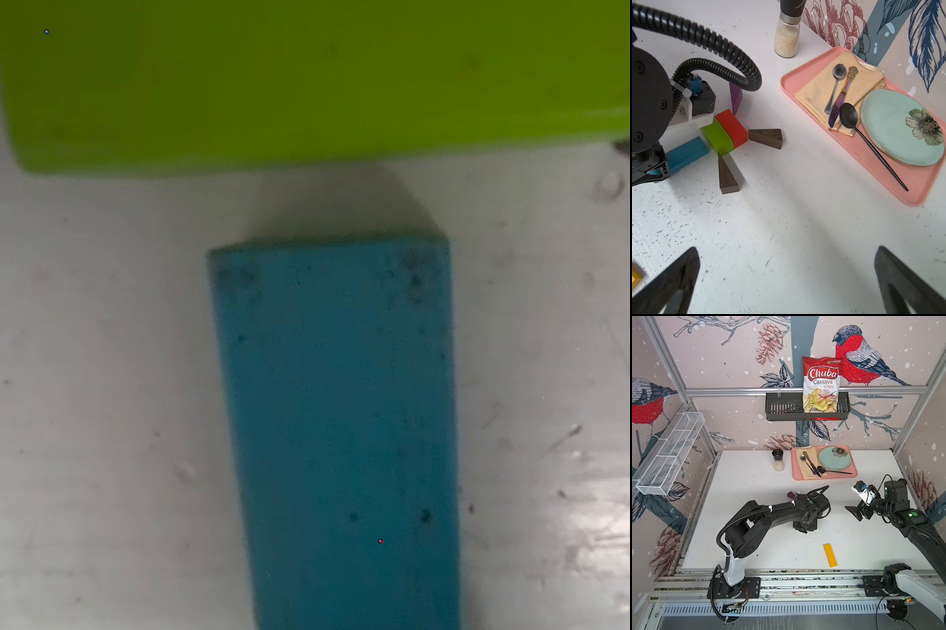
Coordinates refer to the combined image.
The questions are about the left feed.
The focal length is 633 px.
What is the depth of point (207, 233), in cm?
8.9
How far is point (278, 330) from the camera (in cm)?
7.7
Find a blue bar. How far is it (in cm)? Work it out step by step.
Pixel: (348, 476)
Endpoints: (243, 521), (458, 511)
Size in the image = sqrt((458 - 243)^2 + (521 - 511)^2) = 215 px
Actual size ≈ 2.8 cm
Depth = focal length * actual size / size in the image = 633 * 2.8 / 215 = 8.2 cm
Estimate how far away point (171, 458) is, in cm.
9.8
